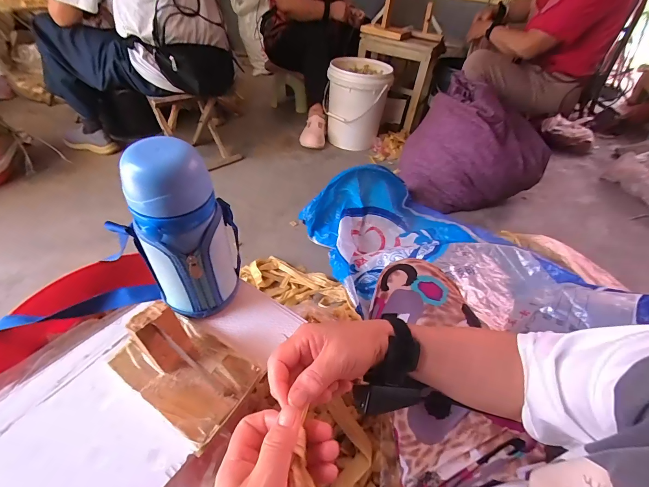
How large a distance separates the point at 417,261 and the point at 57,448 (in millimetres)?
467

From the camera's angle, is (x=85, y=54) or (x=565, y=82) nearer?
(x=85, y=54)

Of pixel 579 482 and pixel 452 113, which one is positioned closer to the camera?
pixel 579 482

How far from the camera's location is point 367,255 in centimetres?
85.9

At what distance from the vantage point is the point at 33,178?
117.8 cm

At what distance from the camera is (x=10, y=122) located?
1.598 meters

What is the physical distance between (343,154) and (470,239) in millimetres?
791

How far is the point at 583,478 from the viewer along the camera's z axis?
21.9cm

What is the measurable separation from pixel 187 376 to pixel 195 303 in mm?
84

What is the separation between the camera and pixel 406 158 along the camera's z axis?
1.254 metres

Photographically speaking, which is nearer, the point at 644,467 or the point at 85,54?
the point at 644,467

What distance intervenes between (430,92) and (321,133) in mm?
597

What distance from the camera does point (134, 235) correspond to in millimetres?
316

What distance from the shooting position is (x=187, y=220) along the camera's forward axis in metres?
0.312

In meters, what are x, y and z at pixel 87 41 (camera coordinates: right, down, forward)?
(-0.773, -0.657, 1.010)

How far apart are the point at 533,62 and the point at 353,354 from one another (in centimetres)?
155.3

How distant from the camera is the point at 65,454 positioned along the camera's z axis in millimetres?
281

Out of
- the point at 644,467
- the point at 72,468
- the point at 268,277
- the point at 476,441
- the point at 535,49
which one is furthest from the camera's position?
the point at 535,49

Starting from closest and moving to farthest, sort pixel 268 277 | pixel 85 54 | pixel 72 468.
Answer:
pixel 72 468 → pixel 268 277 → pixel 85 54

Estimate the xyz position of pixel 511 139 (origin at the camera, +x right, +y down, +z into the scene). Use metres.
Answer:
(0.677, -0.375, 1.121)

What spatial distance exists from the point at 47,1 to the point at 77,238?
0.729 metres

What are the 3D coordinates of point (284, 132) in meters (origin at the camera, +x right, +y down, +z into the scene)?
(-0.216, -0.594, 1.659)

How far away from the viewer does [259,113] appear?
169.6cm
